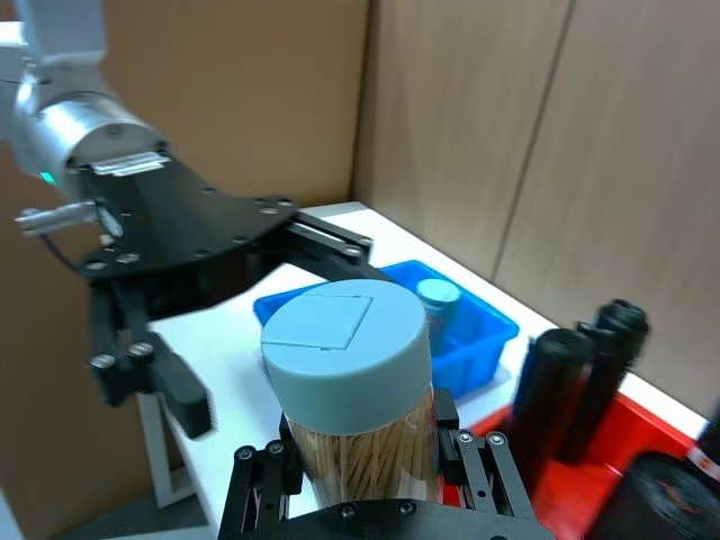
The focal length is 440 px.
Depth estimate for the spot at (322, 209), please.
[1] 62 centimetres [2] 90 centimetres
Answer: [2]
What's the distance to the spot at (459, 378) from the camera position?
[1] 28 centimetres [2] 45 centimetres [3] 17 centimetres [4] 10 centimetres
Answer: [2]
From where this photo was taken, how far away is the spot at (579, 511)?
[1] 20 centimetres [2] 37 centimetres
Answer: [2]
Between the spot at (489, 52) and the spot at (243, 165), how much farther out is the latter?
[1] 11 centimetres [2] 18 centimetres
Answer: [2]
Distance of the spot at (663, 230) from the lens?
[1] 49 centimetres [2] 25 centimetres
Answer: [1]
